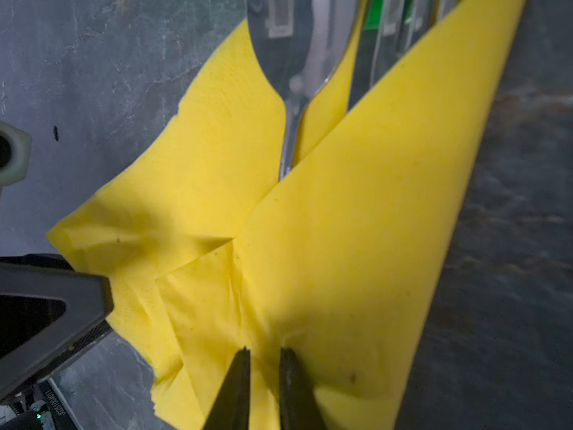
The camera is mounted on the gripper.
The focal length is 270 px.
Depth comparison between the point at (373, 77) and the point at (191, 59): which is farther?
The point at (191, 59).
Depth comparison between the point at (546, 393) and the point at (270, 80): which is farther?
The point at (270, 80).
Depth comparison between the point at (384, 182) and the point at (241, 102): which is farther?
The point at (241, 102).
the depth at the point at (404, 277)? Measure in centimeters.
7.7 cm.
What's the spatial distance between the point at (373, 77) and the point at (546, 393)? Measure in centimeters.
8.1 cm.
